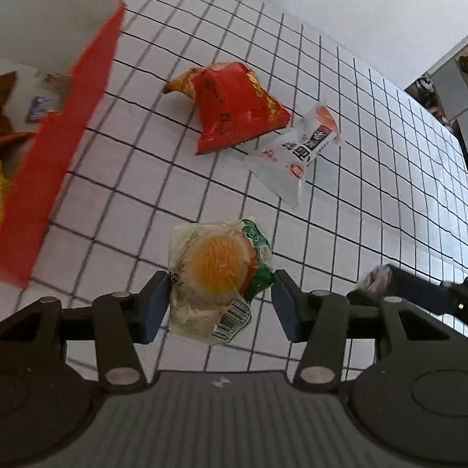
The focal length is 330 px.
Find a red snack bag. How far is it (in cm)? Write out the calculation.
Location: (237, 110)
Opposite edges: (207, 66), (247, 140)
Apparent span = √((247 − 207)² + (140 − 66)²) = 84 px
True span ≈ 7.9 cm
Depth = focal length × true span ÷ apparent span = 330 × 7.9 ÷ 84 = 31.0 cm
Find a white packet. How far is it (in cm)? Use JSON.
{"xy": [281, 164], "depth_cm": 32.7}
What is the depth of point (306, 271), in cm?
31.5
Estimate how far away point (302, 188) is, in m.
0.350
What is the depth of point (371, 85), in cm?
52.1
